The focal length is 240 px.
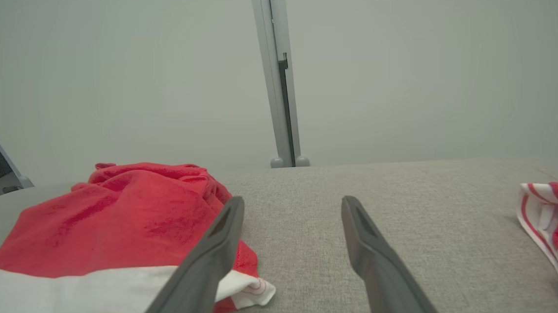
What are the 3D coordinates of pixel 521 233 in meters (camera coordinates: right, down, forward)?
(0.200, 0.063, 0.181)

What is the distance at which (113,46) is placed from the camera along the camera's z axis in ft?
2.13

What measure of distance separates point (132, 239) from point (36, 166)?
3.529 ft

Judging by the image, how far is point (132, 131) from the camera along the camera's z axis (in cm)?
74.9

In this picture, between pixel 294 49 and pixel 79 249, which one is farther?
pixel 294 49

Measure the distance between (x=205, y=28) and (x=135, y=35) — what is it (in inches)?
7.16

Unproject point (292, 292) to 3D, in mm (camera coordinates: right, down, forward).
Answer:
(9, 95, 160)

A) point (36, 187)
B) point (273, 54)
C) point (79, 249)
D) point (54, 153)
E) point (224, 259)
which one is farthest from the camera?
point (54, 153)

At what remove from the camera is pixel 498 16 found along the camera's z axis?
1.615 feet

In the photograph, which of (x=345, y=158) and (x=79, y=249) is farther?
(x=345, y=158)

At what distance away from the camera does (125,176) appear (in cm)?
18.3

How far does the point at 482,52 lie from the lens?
52.3cm

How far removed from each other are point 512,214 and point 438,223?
7.1 cm

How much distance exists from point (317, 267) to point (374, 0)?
56.1 centimetres

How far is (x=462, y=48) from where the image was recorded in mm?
528

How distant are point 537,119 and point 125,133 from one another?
111.3cm

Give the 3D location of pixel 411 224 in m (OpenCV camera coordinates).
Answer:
(0.119, 0.061, 0.208)

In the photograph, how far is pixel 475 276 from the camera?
152 mm

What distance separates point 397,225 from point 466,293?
0.07 meters

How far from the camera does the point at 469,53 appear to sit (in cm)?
52.8

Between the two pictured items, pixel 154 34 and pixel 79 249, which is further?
pixel 154 34

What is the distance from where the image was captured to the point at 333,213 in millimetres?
237

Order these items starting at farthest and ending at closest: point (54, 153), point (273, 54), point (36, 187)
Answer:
1. point (54, 153)
2. point (273, 54)
3. point (36, 187)
